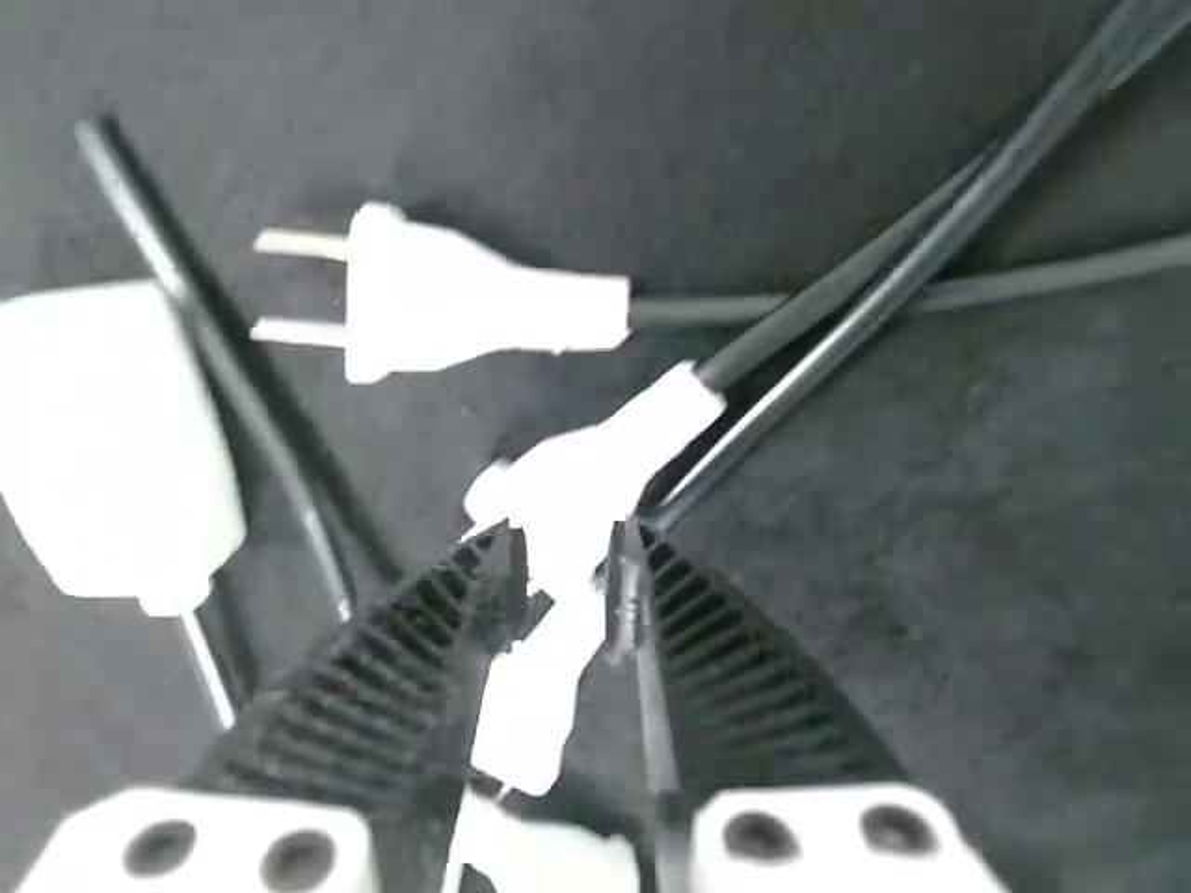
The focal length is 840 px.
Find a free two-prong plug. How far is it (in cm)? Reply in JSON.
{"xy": [447, 298], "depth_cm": 12.3}
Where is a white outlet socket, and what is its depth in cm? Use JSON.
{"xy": [107, 447], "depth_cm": 13.5}
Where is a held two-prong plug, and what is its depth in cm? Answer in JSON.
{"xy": [568, 488], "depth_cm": 13.0}
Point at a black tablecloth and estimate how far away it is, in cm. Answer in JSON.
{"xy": [968, 559], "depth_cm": 12.9}
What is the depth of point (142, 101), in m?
0.13
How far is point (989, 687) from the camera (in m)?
0.14
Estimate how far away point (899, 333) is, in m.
0.12
